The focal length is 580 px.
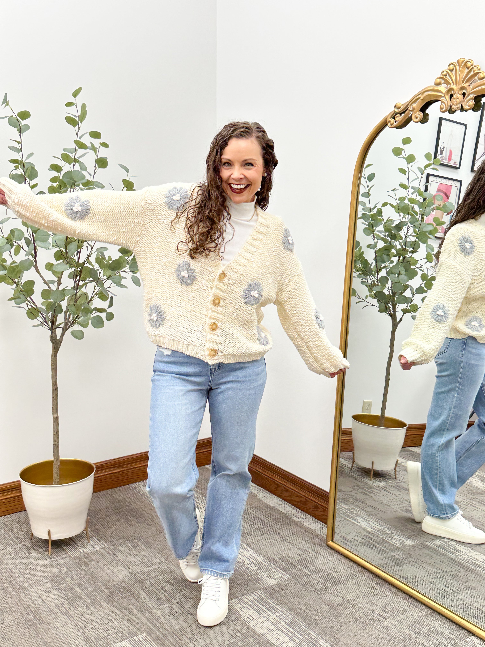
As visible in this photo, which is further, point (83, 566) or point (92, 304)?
point (92, 304)

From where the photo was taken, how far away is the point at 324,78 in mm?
2170

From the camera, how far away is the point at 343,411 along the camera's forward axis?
2.08 meters

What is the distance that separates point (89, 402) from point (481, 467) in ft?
5.19

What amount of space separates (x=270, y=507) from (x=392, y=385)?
2.91 feet

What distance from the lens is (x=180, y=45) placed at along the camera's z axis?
255 cm

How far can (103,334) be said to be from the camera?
249cm

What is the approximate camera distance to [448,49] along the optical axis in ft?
5.74

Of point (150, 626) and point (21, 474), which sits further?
point (21, 474)

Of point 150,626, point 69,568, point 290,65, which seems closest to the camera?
point 150,626

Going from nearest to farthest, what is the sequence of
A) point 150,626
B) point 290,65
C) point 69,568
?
point 150,626, point 69,568, point 290,65

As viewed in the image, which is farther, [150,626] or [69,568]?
[69,568]

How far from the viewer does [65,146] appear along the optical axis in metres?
2.29

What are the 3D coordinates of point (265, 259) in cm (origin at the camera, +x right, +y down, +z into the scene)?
(6, -18, 164)

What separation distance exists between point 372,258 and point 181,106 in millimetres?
1223

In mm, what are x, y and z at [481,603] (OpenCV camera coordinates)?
(698, 817, 1687)

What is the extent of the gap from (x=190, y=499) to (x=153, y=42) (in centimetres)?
190

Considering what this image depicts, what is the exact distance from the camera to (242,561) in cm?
202

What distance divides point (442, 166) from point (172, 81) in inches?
53.9

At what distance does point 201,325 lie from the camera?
1.60m

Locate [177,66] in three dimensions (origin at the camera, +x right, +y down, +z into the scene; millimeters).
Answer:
(-287, -1135, 2555)

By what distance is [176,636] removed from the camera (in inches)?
64.2

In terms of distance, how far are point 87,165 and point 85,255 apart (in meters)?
0.36
